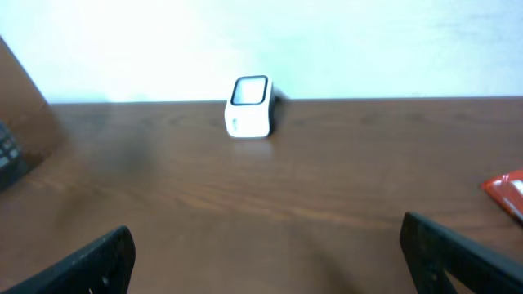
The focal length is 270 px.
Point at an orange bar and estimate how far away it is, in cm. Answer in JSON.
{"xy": [509, 189], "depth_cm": 31.3}
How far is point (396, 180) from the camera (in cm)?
38.8
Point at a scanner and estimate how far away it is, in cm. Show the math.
Pixel: (248, 106)
Edges: (225, 106), (272, 106)
Span in pixels = 272 − 225 = 47 px
Real span ≈ 9.2 cm
Distance from the camera = focal length × real span ÷ span in pixels = 270 × 9.2 ÷ 47 = 52.9 cm
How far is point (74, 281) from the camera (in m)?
0.066
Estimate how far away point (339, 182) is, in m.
0.404
